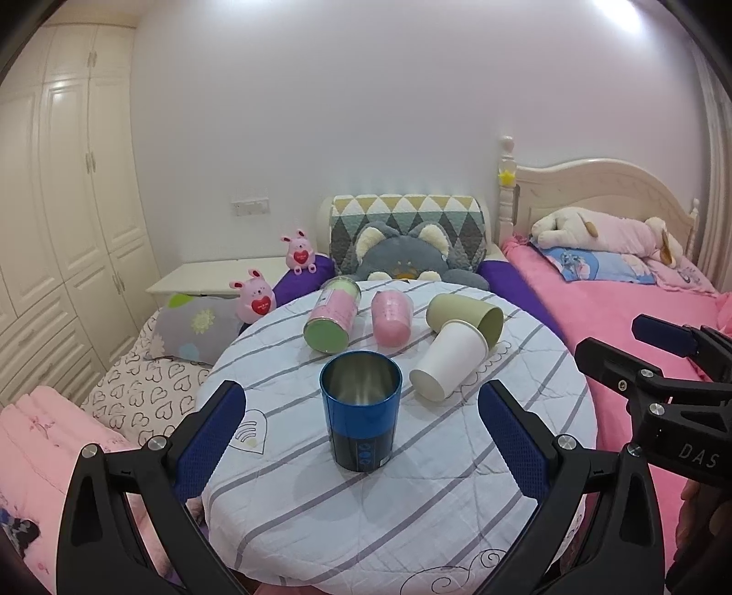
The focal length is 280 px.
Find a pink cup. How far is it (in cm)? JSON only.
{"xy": [390, 316], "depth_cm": 39.3}
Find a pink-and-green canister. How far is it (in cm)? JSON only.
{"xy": [332, 315], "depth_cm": 38.5}
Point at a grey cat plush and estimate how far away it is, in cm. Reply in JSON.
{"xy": [403, 261], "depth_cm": 101.0}
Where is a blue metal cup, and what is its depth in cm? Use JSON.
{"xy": [361, 409], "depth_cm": 19.2}
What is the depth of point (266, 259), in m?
1.497
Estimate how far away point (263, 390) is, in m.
0.340
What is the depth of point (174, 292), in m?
1.250
